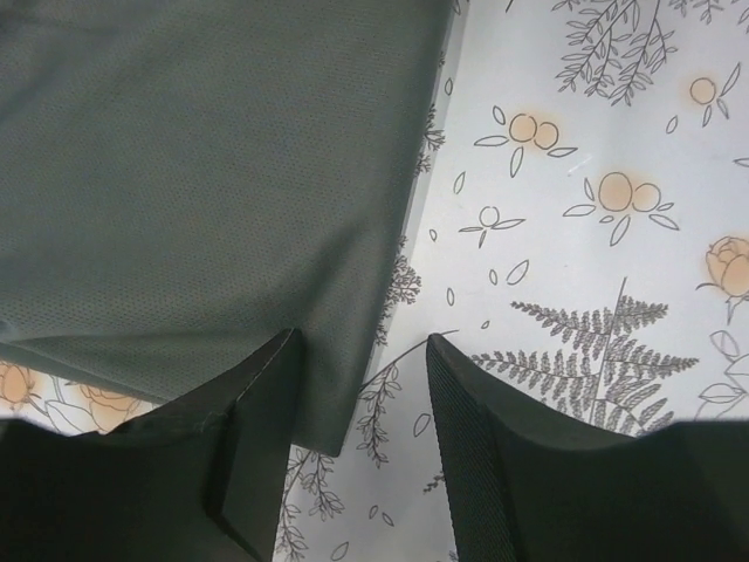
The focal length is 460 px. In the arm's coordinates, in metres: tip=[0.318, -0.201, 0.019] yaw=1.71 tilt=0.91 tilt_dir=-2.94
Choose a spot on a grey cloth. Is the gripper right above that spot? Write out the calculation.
Grey cloth: at (208, 157)
Spot straight below the gripper: (362, 339)
Gap right in the image ≈ -0.055 m
Gap up in the image ≈ 0.063 m
Image right, in the arm's axes = (cos(yaw), sin(yaw)) = (cos(1.71), sin(1.71)) = (-0.139, 0.990)
Image up, in the arm's axes = (-sin(yaw), cos(yaw)) = (-0.990, -0.139)
Move = gap right * image right + gap up * image up = -0.055 * (-0.139, 0.990) + 0.063 * (-0.990, -0.139) = (-0.055, -0.063) m
Target = tip + move = (0.318, -0.201) + (-0.055, -0.063) = (0.263, -0.264) m
Length of the move = sqrt((-0.055)^2 + (-0.063)^2) = 0.084 m
Lined up (within 0.02 m)? 0.084 >= 0.02, so no
